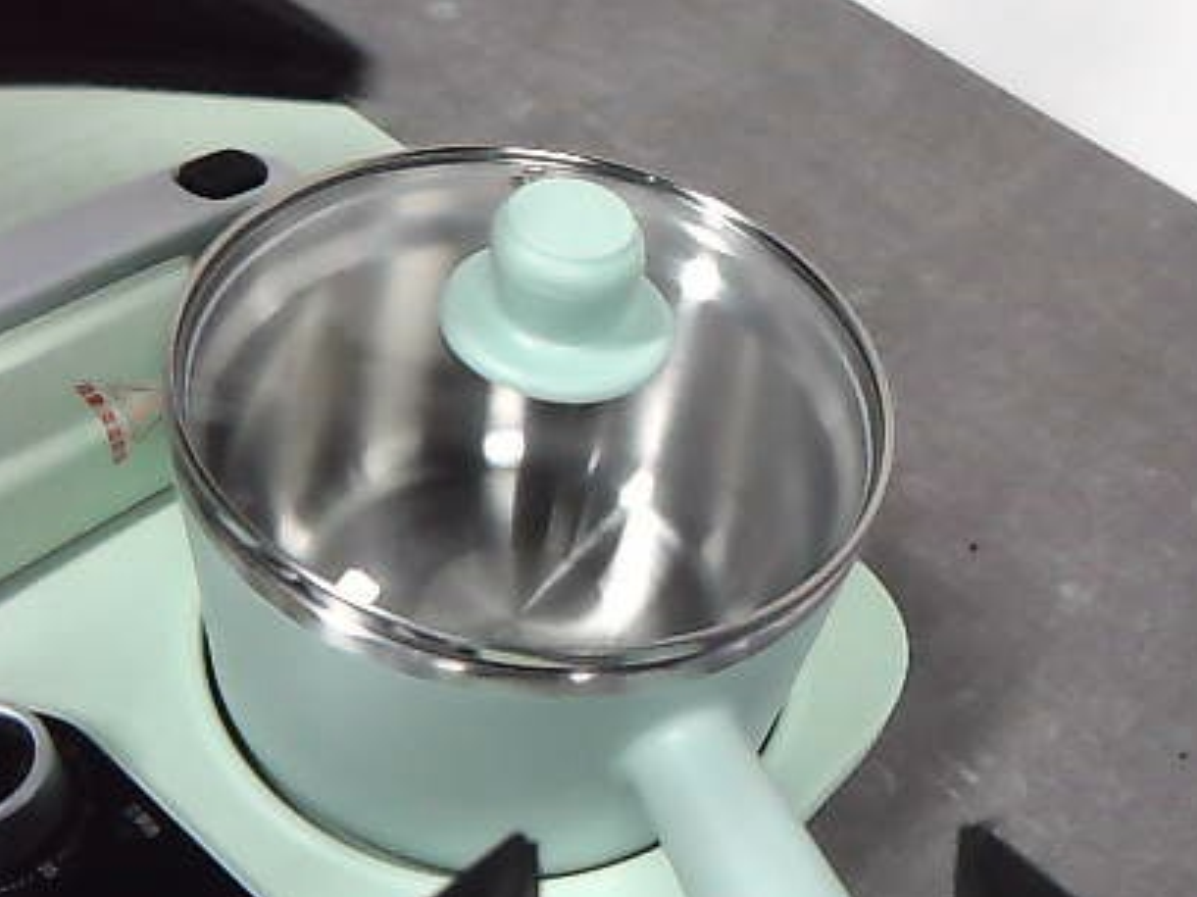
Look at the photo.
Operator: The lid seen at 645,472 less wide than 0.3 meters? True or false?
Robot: true
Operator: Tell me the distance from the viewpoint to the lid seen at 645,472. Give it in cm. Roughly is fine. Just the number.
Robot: 33
